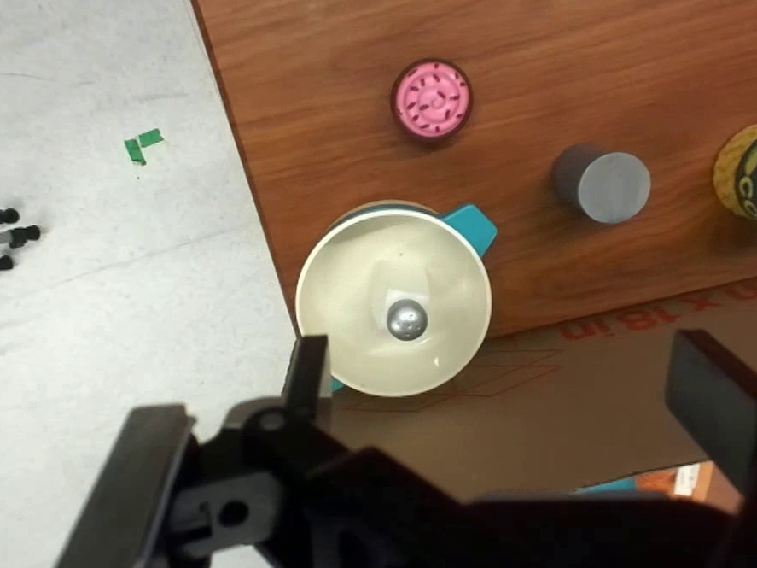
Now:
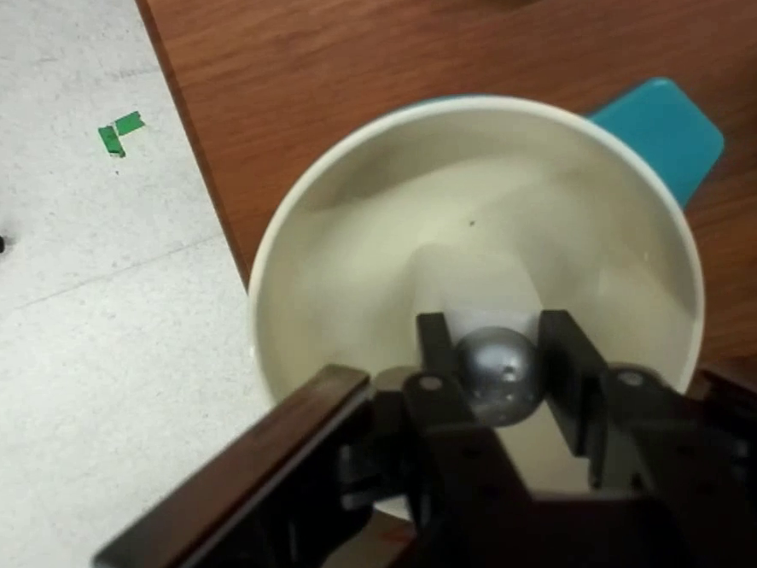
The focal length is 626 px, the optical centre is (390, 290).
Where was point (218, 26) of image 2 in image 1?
[276, 156]
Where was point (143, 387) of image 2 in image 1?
[150, 357]
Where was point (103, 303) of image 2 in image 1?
[120, 285]
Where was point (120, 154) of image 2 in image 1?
[142, 162]
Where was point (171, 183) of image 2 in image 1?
[183, 188]
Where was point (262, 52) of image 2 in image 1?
[297, 170]
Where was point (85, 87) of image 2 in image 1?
[115, 107]
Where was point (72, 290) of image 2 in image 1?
[95, 273]
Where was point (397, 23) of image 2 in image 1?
[362, 160]
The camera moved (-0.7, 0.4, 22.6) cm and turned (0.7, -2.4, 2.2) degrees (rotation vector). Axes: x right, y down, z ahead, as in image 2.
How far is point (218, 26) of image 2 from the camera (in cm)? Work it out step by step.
Match in image 1: (276, 156)
Lens distortion: small
With the camera's turn undone = (276, 156) rotated by (-0.7, 2.4, -2.2) degrees = (298, 169)
Disparity in y = 169 - 26 = 143 px
Pixels from centre = 169 - 290 = -121 px
Depth = (focal length * move down - pixels from centre * move ahead) / disparity = (626 * 0.4 - (-121) * 22.6) / 143 = (250.4 - (-2734.6)) / 143 = 2985 / 143 = 20.9 cm
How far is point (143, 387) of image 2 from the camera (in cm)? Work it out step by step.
Match in image 1: (150, 357)
Lens distortion: small
With the camera's turn undone = (150, 357) rotated by (-0.7, 2.4, -2.2) degrees = (182, 372)
Disparity in x = 182 - 143 = 39 px
Pixels from centre = 182 - 390 = -208 px
Depth = (focal length * move right - pixels from centre * move ahead) / disparity = (626 * (-0.7) - (-208) * 22.6) / 39 = (-438.2 - (-4700.8)) / 39 = 4262.6 / 39 = 109.3 cm
